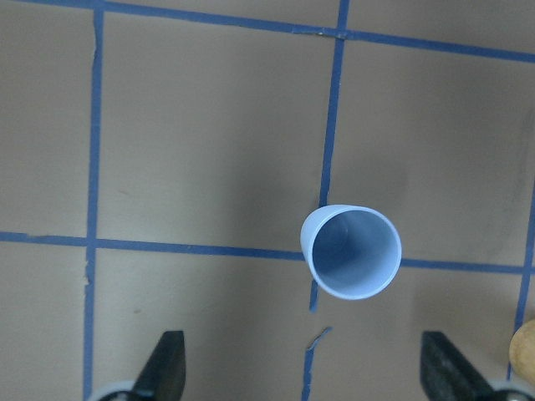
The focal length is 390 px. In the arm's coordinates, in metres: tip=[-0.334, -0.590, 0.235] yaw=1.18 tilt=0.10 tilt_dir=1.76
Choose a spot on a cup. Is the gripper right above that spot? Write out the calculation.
Cup: pixel (349, 242)
Spot straight below the gripper: (262, 242)
Offset right in the image ~ 0.094 m
Offset up in the image ~ -0.001 m
Image right, in the arm's axes = (cos(yaw), sin(yaw)) = (cos(1.18), sin(1.18)) = (0.381, 0.925)
Image up, in the arm's axes = (-sin(yaw), cos(yaw)) = (-0.925, 0.381)
Move = offset right * image right + offset up * image up = 0.094 * (0.381, 0.925) + (-0.001) * (-0.925, 0.381) = (0.037, 0.087) m
New position = tip + move = (-0.334, -0.590) + (0.037, 0.087) = (-0.297, -0.503) m
Distance to move = sqrt(0.037**2 + 0.087**2) = 0.095 m
Lined up (within 0.02 m)? 0.095 >= 0.02, so no
